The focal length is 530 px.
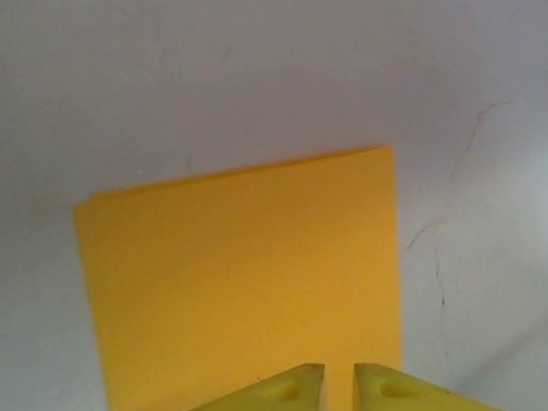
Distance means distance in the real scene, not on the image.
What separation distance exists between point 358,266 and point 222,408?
110 millimetres

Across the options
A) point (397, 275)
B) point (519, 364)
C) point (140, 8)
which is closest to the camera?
point (140, 8)

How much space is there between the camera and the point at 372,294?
7.27 inches

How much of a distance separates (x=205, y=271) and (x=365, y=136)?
6.8cm

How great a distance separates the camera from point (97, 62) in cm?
12.4

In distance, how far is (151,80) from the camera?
0.430 feet

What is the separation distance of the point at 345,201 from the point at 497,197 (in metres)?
0.09

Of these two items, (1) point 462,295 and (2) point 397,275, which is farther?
(1) point 462,295

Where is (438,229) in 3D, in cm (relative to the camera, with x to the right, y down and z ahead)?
(6.4, 0.9, 20.1)

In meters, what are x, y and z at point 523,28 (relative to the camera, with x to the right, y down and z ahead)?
(0.106, -0.075, 0.213)

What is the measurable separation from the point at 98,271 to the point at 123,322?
0.59 inches

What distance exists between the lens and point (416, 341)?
8.00 inches

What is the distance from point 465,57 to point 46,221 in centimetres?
15.4

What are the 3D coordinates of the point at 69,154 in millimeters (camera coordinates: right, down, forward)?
(-46, -12, 124)

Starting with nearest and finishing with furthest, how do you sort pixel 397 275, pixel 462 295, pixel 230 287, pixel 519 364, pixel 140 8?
pixel 140 8, pixel 230 287, pixel 397 275, pixel 462 295, pixel 519 364

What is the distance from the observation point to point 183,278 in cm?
14.4

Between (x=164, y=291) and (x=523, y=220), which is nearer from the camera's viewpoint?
(x=164, y=291)

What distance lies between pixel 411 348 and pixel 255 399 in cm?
13.8

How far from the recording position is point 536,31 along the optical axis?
0.718 feet

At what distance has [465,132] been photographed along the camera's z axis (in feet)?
0.66

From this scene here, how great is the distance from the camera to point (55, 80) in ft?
0.39

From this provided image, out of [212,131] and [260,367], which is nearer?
[212,131]

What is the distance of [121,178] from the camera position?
13.1 centimetres
